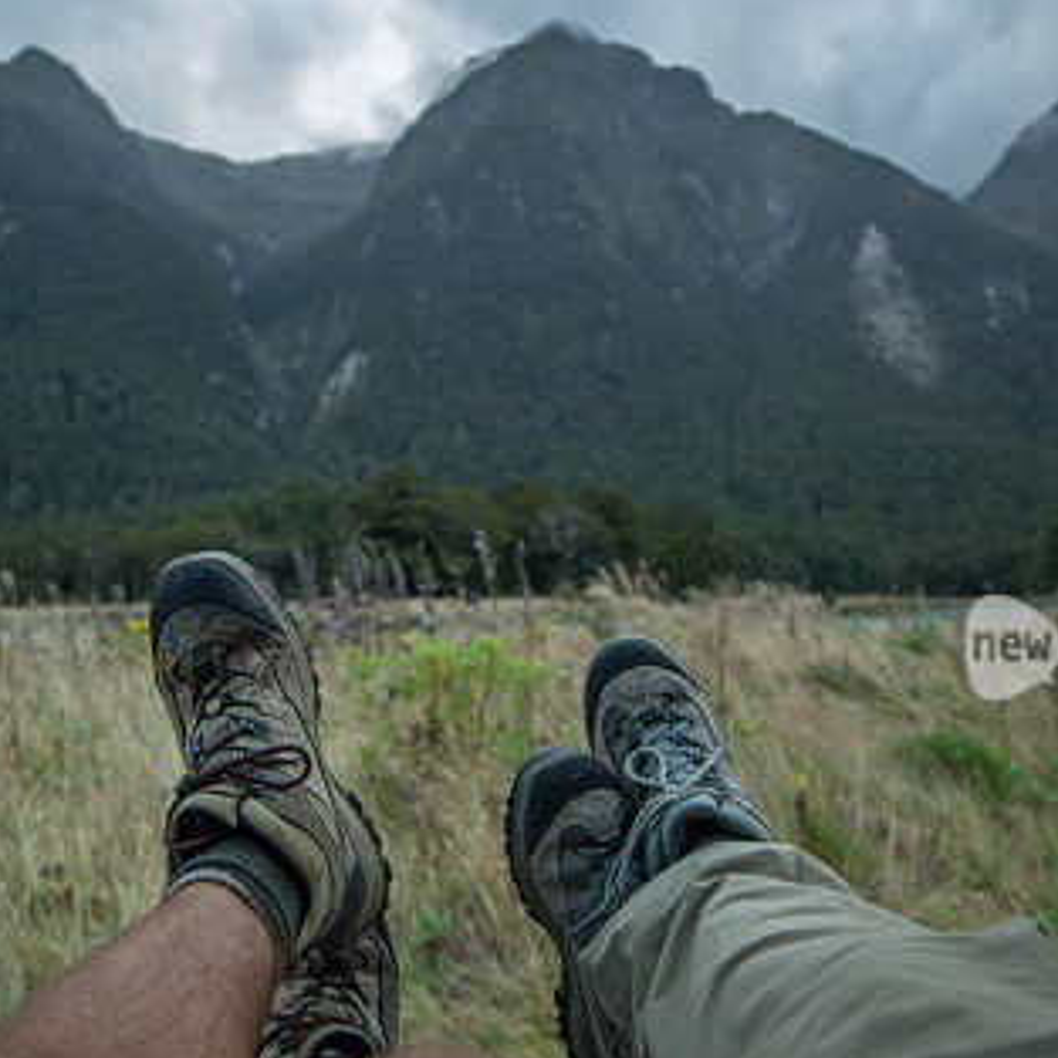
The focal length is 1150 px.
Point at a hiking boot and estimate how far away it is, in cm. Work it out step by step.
Location: (258, 762)
Edge pixels: (187, 556), (322, 951)
Span in pixels = √((322 - 187)² + (951 - 556)²) = 417 px
Real span ≈ 27.0 cm
Distance from the camera = focal length · real span / span in pixels = 1150 · 27.0 / 417 = 74.5 cm
